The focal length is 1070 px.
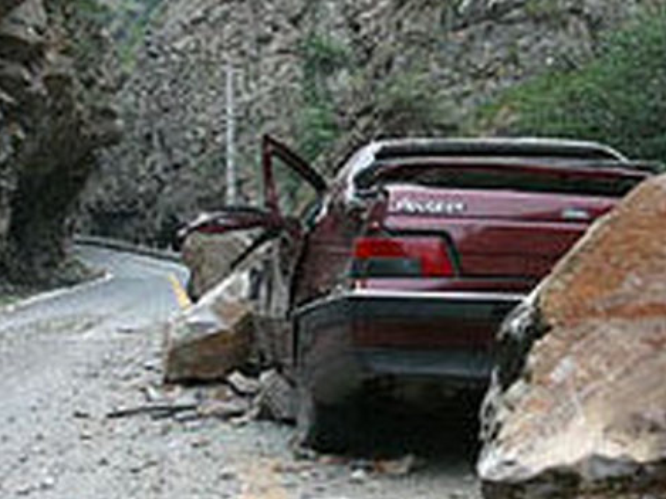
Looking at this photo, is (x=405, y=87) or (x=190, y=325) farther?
(x=405, y=87)

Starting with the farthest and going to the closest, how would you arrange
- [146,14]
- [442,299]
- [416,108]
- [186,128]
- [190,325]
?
[146,14] > [186,128] > [416,108] > [190,325] > [442,299]

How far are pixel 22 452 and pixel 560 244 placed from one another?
307 centimetres

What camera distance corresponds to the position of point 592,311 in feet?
11.4

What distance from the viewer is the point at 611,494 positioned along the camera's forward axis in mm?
2933

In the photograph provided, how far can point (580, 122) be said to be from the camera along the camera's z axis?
25748 millimetres

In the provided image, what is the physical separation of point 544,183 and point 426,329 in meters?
0.95

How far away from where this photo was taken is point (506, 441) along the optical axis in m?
3.31

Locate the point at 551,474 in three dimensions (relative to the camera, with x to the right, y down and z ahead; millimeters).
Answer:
(626, 646, 3026)

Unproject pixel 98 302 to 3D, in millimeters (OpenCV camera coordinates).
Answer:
(-4676, 1069, 23087)

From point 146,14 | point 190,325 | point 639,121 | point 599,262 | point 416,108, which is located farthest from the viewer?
point 146,14

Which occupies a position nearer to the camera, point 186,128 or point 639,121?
point 639,121

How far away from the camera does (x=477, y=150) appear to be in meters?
5.84

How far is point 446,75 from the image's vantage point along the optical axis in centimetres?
3692

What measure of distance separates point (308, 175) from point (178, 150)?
180 feet

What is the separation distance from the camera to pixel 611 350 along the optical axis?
10.8 ft

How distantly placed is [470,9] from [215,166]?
21.8 meters

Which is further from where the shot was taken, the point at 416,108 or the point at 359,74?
the point at 359,74

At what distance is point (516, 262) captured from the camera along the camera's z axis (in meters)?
4.64

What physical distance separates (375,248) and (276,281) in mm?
2250

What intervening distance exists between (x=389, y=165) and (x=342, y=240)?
0.41 m

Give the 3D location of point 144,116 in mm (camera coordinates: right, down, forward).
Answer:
(-10659, -7734, 64472)

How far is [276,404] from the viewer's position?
655 cm
